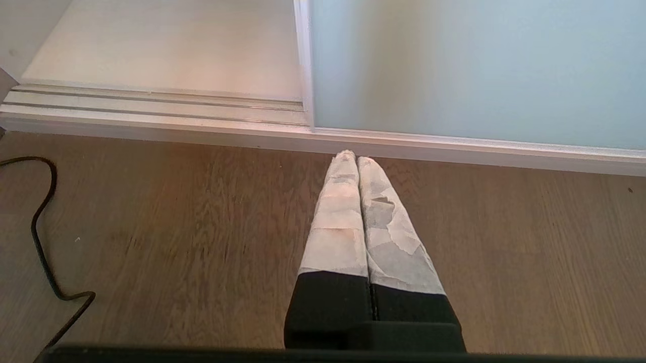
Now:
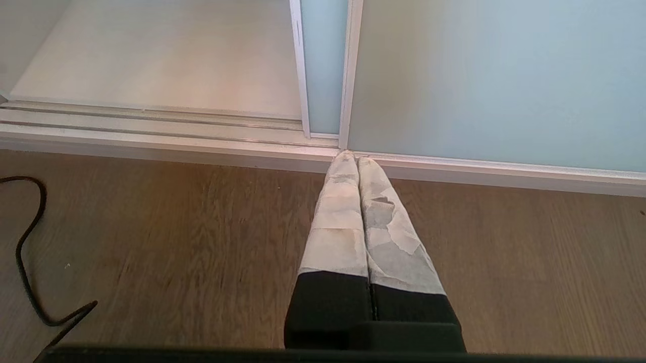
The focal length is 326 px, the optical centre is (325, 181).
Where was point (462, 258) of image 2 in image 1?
[457, 232]
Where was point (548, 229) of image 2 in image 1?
[540, 205]
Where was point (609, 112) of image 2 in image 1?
[593, 85]
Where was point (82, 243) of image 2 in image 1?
[91, 218]
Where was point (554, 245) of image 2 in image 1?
[545, 220]
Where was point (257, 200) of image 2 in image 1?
[260, 178]
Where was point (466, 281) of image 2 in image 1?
[461, 253]
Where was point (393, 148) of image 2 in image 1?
[390, 126]
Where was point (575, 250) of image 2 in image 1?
[566, 225]
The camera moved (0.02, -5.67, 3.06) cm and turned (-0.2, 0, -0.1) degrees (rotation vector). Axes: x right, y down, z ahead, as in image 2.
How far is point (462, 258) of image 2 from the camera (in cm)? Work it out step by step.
Match in image 1: (457, 232)
Lens distortion: small
Corrected for the turn = (457, 232) rotated by (0.2, 0, 0.1) degrees = (457, 231)
Shift in y = 231 - 258 = -27 px
Pixels from centre = 231 - 181 = 50 px
Depth = (focal length · move down - pixels from centre · move ahead) / shift = (326 · (-5.67) - 50 · 3.06) / (-27) = (-1848.42 - 153) / (-27) = -2001.42 / (-27) = 74.1 cm
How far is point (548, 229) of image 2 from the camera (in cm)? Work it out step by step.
Match in image 1: (540, 205)
Lens distortion: small
Corrected for the turn = (540, 205) rotated by (0.2, 0, 0.1) degrees = (540, 204)
Shift in y = 204 - 229 = -25 px
Pixels from centre = 204 - 181 = 23 px
Depth = (focal length · move down - pixels from centre · move ahead) / shift = (326 · (-5.67) - 23 · 3.06) / (-25) = (-1848.42 - 70.38) / (-25) = -1918.8 / (-25) = 76.8 cm
